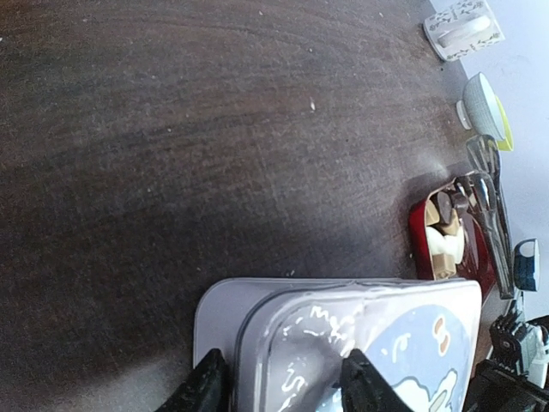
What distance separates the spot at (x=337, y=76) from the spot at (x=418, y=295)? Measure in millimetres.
Straight-line distance, the spot at (x=337, y=76) to the spot at (x=418, y=295): 176 mm.

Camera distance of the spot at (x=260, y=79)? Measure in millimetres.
From the lens, the spot at (x=260, y=79) is about 168 mm away.

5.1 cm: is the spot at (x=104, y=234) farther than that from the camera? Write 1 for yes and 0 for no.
1

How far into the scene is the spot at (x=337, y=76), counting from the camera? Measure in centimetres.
The spot at (x=337, y=76) is at a depth of 21 cm.

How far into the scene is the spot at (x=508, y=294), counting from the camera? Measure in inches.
The spot at (x=508, y=294) has a depth from the camera of 14 in.

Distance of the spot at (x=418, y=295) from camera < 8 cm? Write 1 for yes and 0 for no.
0

